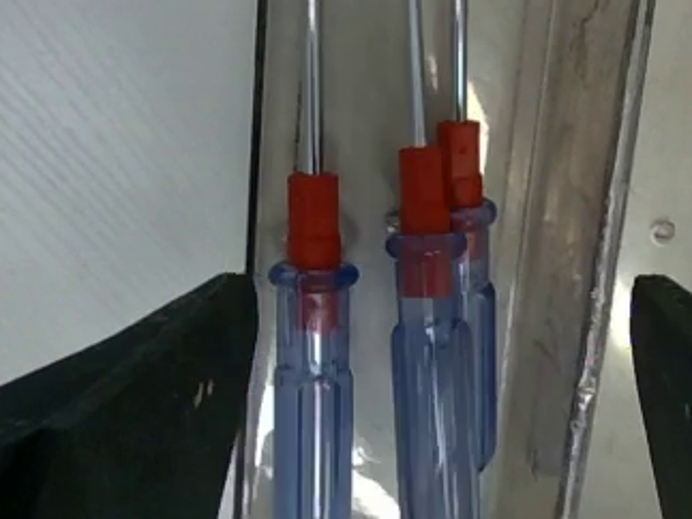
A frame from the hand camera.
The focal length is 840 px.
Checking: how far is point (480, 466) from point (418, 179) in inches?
3.3
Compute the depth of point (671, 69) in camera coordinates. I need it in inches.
8.9
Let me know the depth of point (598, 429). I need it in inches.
10.2
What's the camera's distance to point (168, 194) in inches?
9.1
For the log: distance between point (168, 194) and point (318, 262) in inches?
1.8
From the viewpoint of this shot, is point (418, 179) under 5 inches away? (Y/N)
N.
